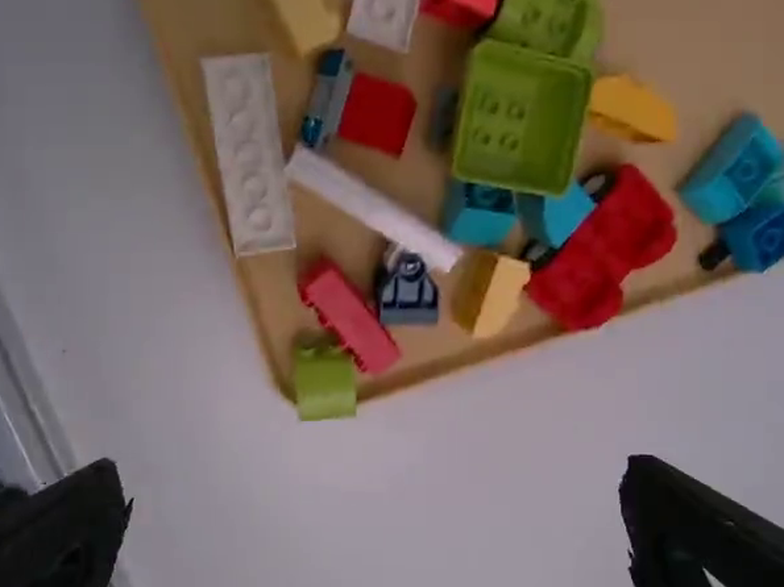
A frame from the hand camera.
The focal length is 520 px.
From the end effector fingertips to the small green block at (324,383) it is 187 mm.
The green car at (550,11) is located 254 mm from the end effector's fingertips.
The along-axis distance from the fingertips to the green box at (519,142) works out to 199 mm.
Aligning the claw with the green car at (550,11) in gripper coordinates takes 87 mm right and 90 mm up.
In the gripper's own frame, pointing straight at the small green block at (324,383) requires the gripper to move down.
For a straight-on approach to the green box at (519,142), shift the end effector 74 mm right and 30 mm up.
